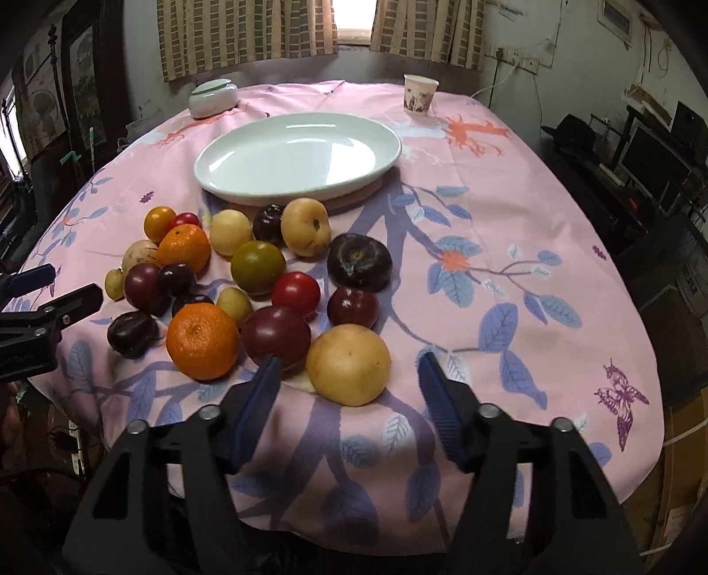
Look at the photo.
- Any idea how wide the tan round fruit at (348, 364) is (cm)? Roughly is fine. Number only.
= 4
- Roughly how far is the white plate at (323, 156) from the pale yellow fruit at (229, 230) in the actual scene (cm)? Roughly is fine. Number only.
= 18
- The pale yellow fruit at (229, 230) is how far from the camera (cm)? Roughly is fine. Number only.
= 20
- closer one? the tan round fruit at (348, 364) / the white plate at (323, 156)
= tan round fruit
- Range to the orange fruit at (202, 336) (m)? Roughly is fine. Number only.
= 0.13
